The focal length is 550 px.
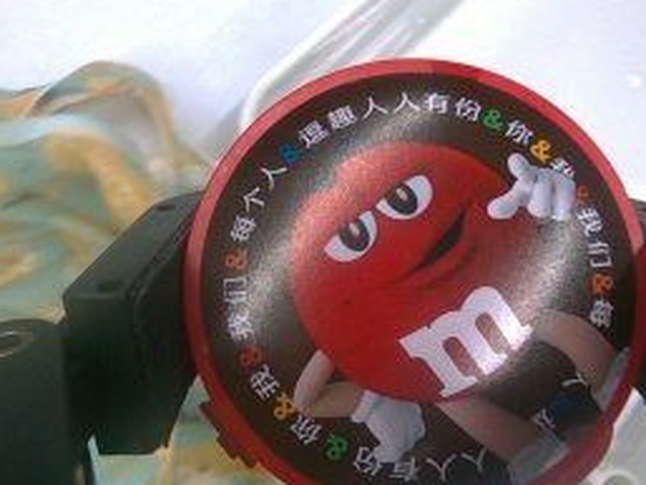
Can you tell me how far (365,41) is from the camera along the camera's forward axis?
0.23 meters

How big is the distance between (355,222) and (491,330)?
2.6cm

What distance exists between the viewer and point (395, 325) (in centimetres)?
8.3

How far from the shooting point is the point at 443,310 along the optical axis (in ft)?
0.27

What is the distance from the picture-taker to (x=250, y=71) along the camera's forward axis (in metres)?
0.24

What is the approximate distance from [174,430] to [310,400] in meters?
0.09

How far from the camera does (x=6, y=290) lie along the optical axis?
182 millimetres

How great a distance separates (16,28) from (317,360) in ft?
0.75

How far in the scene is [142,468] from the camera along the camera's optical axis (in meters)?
0.20

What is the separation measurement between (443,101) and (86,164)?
112 millimetres

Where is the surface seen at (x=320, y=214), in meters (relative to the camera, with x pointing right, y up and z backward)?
(0.000, 0.004, -0.085)

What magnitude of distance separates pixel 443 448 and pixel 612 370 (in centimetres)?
2.8

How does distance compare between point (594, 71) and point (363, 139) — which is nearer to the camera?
point (363, 139)

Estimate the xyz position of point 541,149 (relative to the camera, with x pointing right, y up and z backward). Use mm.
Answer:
(33, 14, -81)

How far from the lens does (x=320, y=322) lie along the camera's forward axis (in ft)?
0.28

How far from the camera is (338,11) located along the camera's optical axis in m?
0.25

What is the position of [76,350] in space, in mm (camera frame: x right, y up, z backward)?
(-33, -14, -75)

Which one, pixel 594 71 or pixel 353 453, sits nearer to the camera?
pixel 353 453

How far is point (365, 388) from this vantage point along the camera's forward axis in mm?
83

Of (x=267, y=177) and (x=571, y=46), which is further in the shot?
(x=571, y=46)
